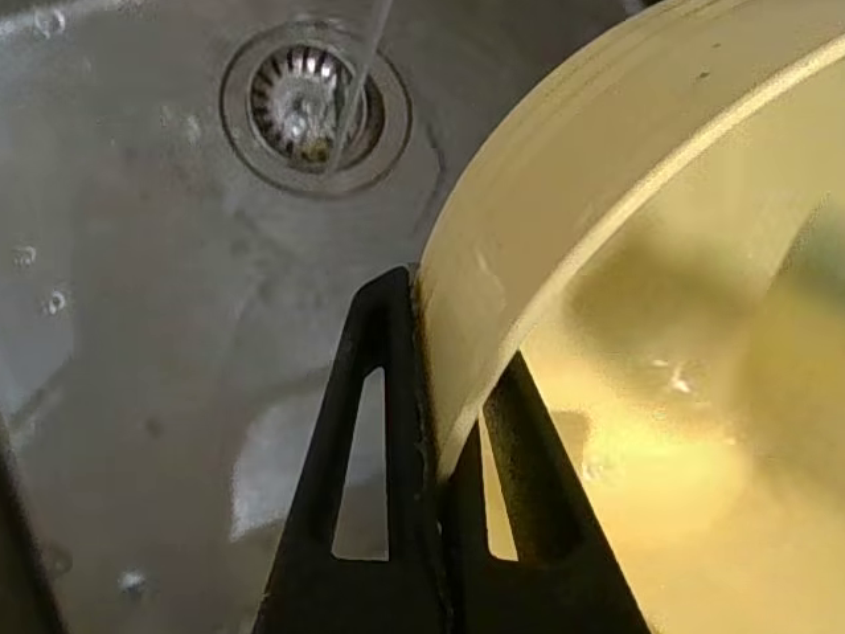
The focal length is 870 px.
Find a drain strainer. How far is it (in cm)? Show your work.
Location: (291, 98)
Endpoints: (235, 58), (391, 163)
Span in pixels = sqrt((391 - 235)**2 + (163 - 58)**2) = 188 px
True span ~ 11.8 cm
Distance from the camera = focal length * true span / span in pixels = 870 * 11.8 / 188 = 54.6 cm
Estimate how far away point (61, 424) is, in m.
0.466
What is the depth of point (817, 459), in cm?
16.3
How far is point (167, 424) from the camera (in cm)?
47.6
